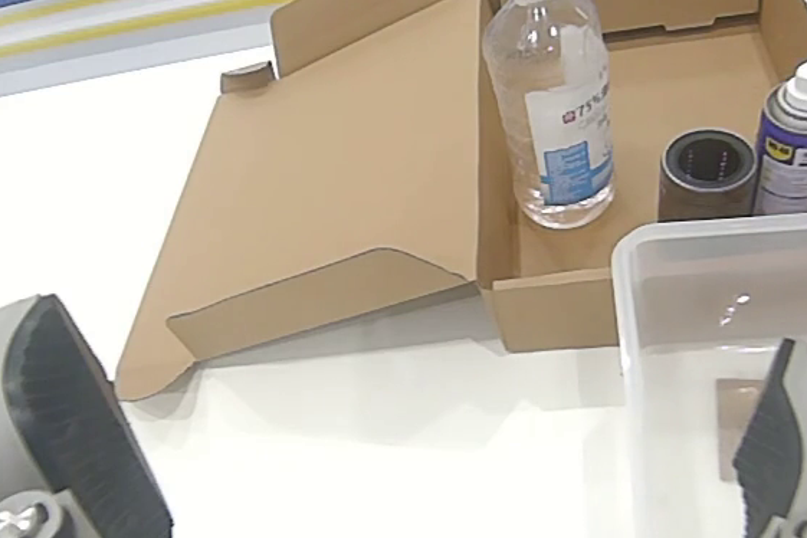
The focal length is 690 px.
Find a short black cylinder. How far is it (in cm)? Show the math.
Location: (708, 174)
Edges: (660, 175), (757, 175)
Size in the image = 757 − 660 = 97 px
Actual size ≈ 5.0 cm
Distance = focal length × actual size / size in the image = 690 × 5.0 / 97 = 35.6 cm
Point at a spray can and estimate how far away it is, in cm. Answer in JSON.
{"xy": [804, 138], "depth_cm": 34.6}
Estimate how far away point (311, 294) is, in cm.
38.5
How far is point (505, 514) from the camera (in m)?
0.362
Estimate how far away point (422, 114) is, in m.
0.479
